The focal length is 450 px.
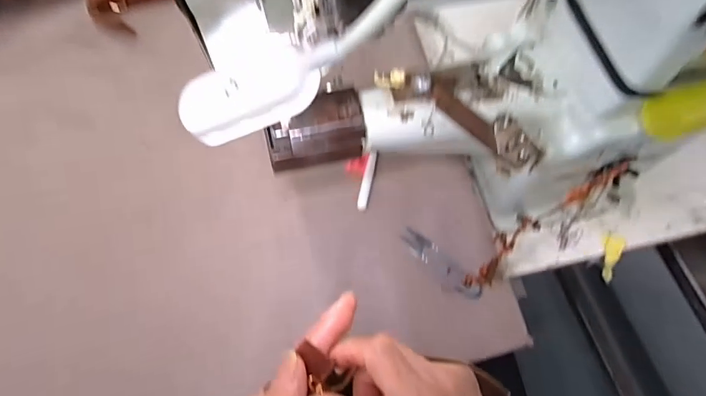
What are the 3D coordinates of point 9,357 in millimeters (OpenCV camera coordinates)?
(-345, 160, 446)

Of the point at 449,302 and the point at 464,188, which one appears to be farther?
the point at 464,188

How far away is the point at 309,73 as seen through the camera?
0.634ft

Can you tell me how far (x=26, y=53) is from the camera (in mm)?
576

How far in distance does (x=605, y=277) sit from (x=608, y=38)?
32.5 centimetres

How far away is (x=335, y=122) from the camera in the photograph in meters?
0.38

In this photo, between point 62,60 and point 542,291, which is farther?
point 542,291

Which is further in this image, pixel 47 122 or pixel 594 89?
pixel 47 122

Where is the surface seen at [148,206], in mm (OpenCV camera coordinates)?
(-239, 10, 522)

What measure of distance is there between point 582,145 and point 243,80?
0.32 m

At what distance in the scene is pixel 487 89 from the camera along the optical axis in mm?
404

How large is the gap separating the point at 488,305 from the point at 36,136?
22.23 inches

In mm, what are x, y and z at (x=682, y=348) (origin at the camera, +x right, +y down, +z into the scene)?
(848, 388, 1180)

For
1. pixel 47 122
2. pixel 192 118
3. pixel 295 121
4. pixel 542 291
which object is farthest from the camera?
pixel 542 291

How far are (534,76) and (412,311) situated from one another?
25.8cm

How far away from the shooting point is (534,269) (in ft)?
1.75

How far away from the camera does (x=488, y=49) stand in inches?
18.61

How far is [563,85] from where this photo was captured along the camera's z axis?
0.40 meters

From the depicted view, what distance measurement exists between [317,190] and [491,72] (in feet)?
0.74

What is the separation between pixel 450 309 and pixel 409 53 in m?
0.33

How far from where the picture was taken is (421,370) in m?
0.26

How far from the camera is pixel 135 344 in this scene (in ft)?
1.53

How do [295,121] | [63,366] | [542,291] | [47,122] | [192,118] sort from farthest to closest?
[542,291] → [47,122] → [63,366] → [295,121] → [192,118]
